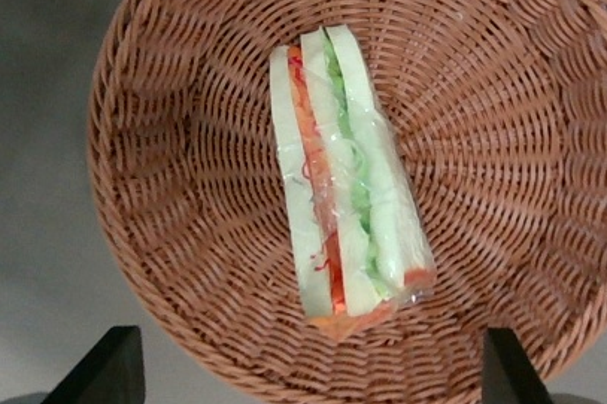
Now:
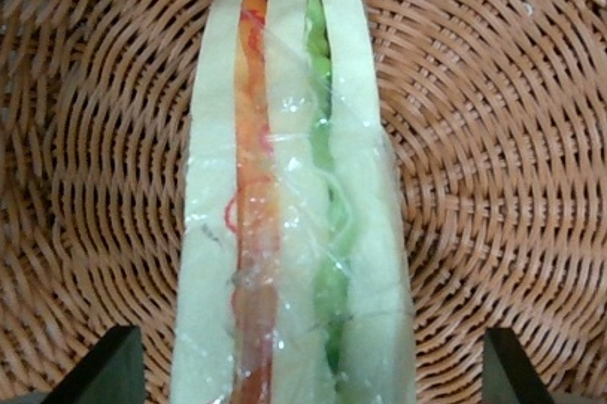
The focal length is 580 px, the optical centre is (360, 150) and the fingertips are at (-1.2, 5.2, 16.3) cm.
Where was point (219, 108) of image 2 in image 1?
[287, 117]
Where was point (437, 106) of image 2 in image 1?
[416, 88]
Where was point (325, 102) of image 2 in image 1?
[343, 102]
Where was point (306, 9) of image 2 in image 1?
[324, 50]
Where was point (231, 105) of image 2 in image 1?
[293, 114]
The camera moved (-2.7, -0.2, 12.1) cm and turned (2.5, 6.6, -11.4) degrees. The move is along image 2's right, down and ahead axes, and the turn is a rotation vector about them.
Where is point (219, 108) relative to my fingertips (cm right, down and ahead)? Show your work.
Match in image 1: (287, 117)
Lens distortion: small, but there's too little parallax to triangulate reliably
Estimated depth ≈ 14.4 cm
Right of the camera = (x − centre x) × depth ÷ focal length = (219 − 360) × 14.4 ÷ 580 = -3.5 cm
Down from the camera = (y − centre y) × depth ÷ focal length = (108 − 150) × 14.4 ÷ 580 = -1.0 cm
From the fingertips = (right, down, depth) − fingertips = (-3.5, -1.0, 14.4) − (-1.2, 5.2, 16.3) = (-2.3, -6.2, -1.9) cm
Between the fingers? no
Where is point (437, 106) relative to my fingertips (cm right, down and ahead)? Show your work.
Match in image 1: (416, 88)
Lens distortion: small
Without the rotation = (416, 88) rotated by (-2.5, -6.6, 11.4) degrees = (358, 119)
Parallax in x = 358 − 437 = -79 px
Pixels from centre = 358 − 360 = -2 px
Depth = (focal length × move right − pixels from centre × move ahead) ÷ parallax = (580 × (-2.7) − (-2) × 12.1) ÷ (-79) = (-1566 − (-24.2)) ÷ (-79) = -1541.8 ÷ (-79) = 19.5 cm
Right of the camera = (x − centre x) × depth ÷ focal length = (437 − 360) × 19.5 ÷ 580 = 2.6 cm
Down from the camera = (y − centre y) × depth ÷ focal length = (106 − 150) × 19.5 ÷ 580 = -1.5 cm
From the fingertips = (right, down, depth) − fingertips = (2.6, -1.5, 19.5) − (-1.2, 5.2, 16.3) = (3.8, -6.7, 3.2) cm
Between the fingers? no
